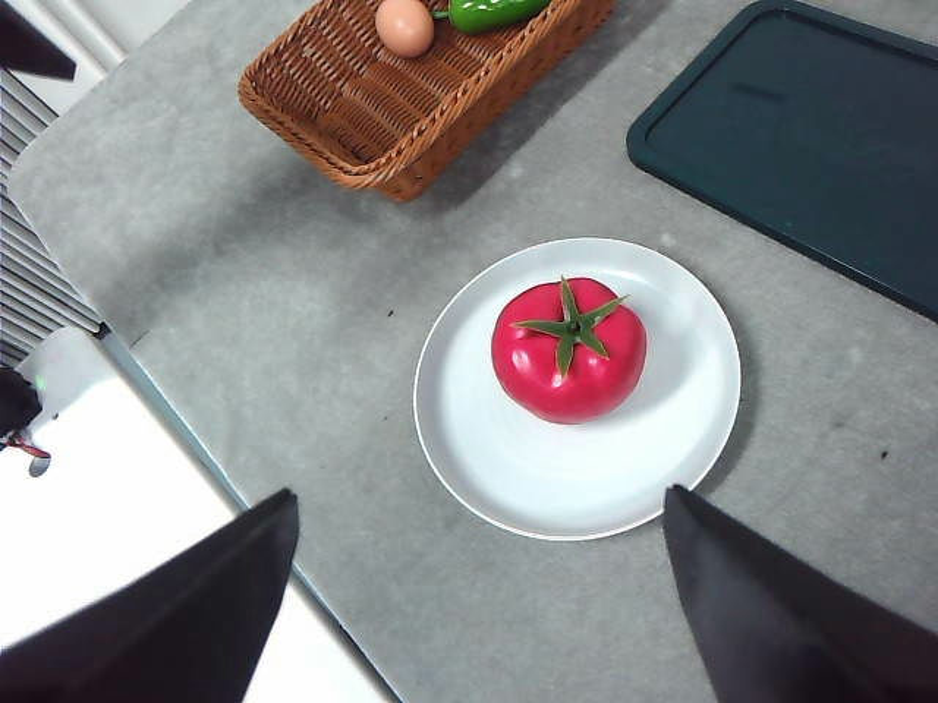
To move the black tray at pixel (799, 123) farther from the middle of the picture, which way would it have to go, right or left?
[A] left
[B] right
Answer: B
In a left-right flipped copy of this image, is the gripper to the right or left of the tomato at pixel (567, 365)?
[A] left
[B] right
Answer: B
